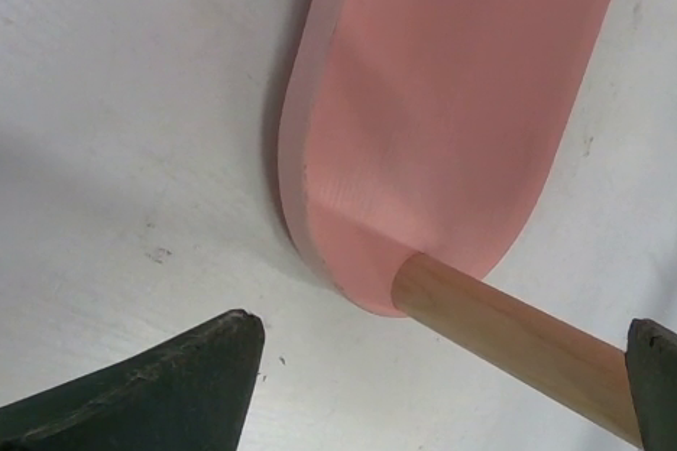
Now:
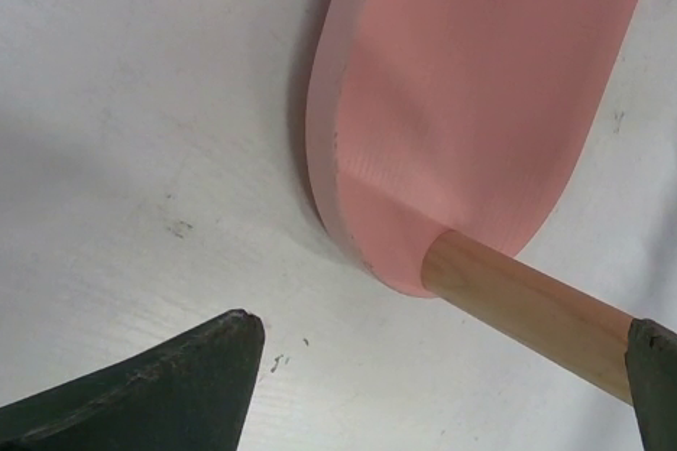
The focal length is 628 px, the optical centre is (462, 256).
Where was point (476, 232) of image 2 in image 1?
[445, 254]
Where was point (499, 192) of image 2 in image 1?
[467, 216]
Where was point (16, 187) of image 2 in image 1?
[5, 219]
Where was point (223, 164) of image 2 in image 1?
[200, 194]
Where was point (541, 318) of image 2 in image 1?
[502, 336]
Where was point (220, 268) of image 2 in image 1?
[198, 291]
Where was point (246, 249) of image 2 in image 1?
[223, 273]
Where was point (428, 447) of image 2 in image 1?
out of view
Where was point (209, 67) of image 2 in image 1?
[186, 106]
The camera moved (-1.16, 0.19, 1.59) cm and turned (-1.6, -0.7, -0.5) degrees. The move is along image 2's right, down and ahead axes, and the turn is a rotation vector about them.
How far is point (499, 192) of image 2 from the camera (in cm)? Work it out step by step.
In image 1: (467, 216)
Lens distortion: small
With the camera's turn undone = (467, 216) rotated by (1.6, 0.7, 0.5) degrees = (475, 198)
Parallax in x = 475 − 499 = -24 px
Pixels from centre = 475 − 462 = 13 px
Depth = (focal length × move right − pixels from centre × move ahead) / parallax = (628 × (-1.16) − 13 × 1.59) / (-24) = (-728.48 − 20.67) / (-24) = -749.15 / (-24) = 31.2 cm
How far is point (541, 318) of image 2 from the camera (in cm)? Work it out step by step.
In image 1: (502, 336)
Lens distortion: small
With the camera's turn undone = (502, 336) rotated by (1.6, 0.7, 0.5) degrees = (509, 319)
Parallax in x = 509 − 541 = -32 px
Pixels from centre = 509 − 462 = 47 px
Depth = (focal length × move right − pixels from centre × move ahead) / parallax = (628 × (-1.16) − 47 × 1.59) / (-32) = (-728.48 − 74.73) / (-32) = -803.21 / (-32) = 25.1 cm
